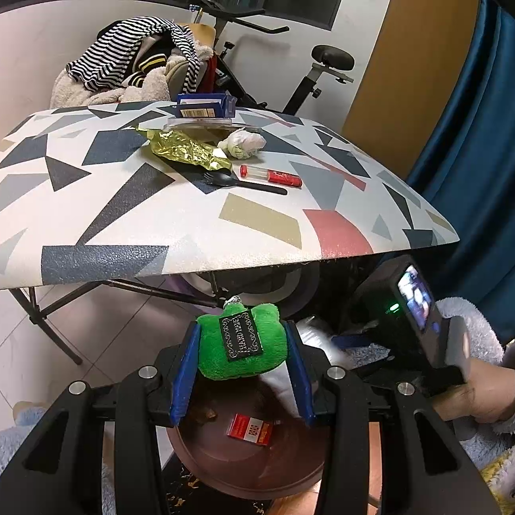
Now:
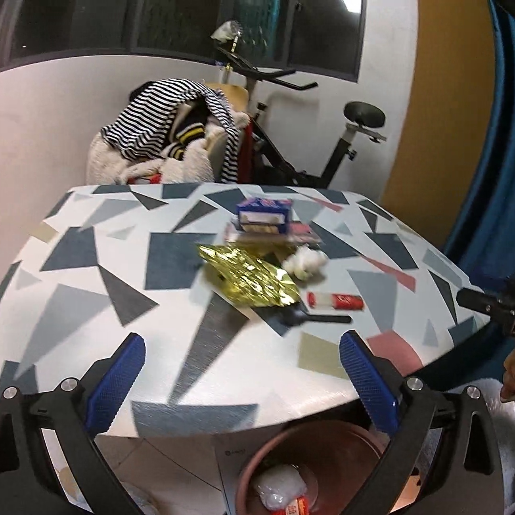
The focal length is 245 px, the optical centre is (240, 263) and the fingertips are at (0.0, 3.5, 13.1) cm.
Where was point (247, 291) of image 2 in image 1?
[175, 156]
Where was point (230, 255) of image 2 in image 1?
[165, 134]
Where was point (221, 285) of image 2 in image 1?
[153, 156]
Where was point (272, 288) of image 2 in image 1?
[202, 156]
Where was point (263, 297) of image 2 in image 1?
[190, 160]
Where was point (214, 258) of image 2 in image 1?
[149, 135]
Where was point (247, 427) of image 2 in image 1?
[154, 272]
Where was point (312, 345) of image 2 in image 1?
[238, 203]
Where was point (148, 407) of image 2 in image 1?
[56, 250]
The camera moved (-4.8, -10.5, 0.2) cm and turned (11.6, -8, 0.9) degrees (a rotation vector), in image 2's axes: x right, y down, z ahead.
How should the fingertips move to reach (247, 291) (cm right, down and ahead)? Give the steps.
In image 1: (175, 156)
Lens distortion: too large to triangulate
Estimated depth ~ 28.4 cm
Right of the camera = (x - centre x) * depth / focal length = (247 - 240) * 28.4 / 245 = 0.8 cm
Down from the camera = (y - centre y) * depth / focal length = (291 - 263) * 28.4 / 245 = 3.2 cm
Offset = (right, down, depth) - fingertips = (0.8, 3.2, 28.4) - (0.0, 3.5, 13.1) = (0.8, -0.3, 15.3) cm
Between the fingers? no
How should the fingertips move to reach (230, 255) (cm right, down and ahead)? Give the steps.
In image 1: (165, 134)
Lens distortion: too large to triangulate
Estimated depth ~ 32.7 cm
Right of the camera = (x - centre x) * depth / focal length = (230 - 240) * 32.7 / 245 = -1.3 cm
Down from the camera = (y - centre y) * depth / focal length = (255 - 263) * 32.7 / 245 = -1.1 cm
Offset = (right, down, depth) - fingertips = (-1.3, -1.1, 32.7) - (0.0, 3.5, 13.1) = (-1.3, -4.6, 19.6) cm
Between the fingers? no
